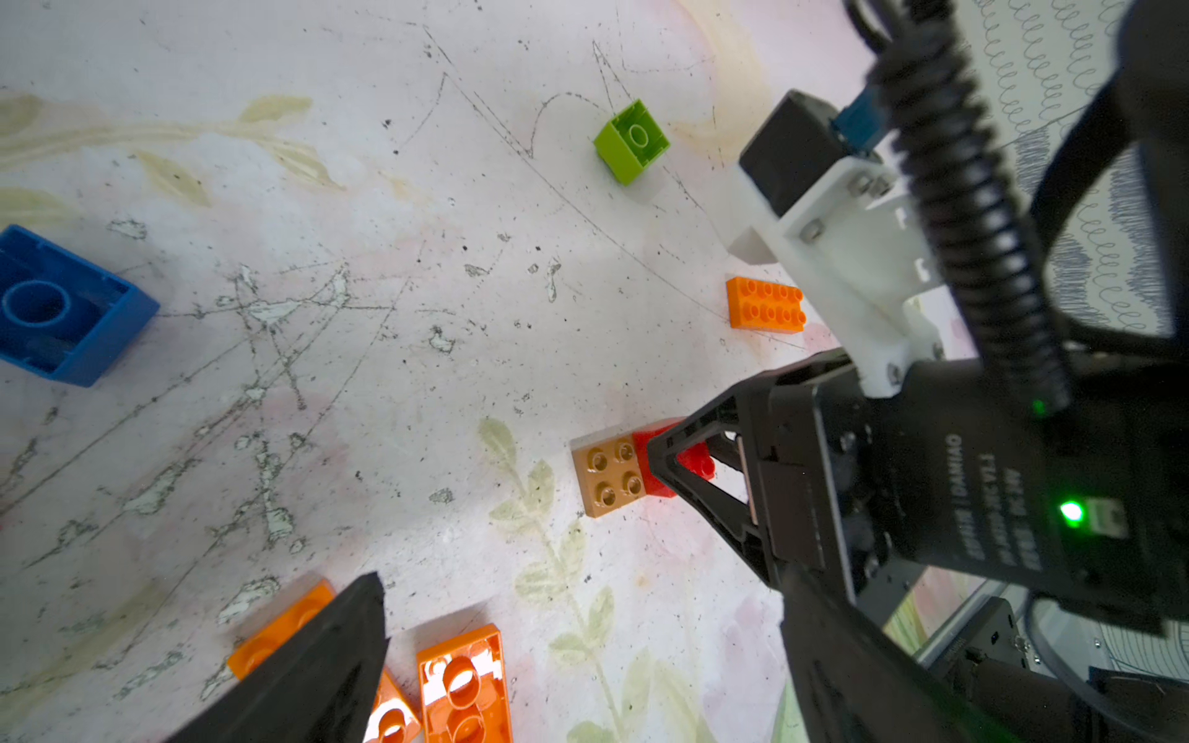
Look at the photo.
Question: If you scatter-plot the objects' pixel coordinates on matplotlib's default y-up axes without inverting them, which of the orange brick at (x=765, y=305) or the green square is plotted higher?
A. the orange brick
B. the green square
Answer: A

Question: Sorting by position in the frame with the highest in the image listed first, which of the orange brick at (x=765, y=305) or the green square comes first?
A. the green square
B. the orange brick
Answer: A

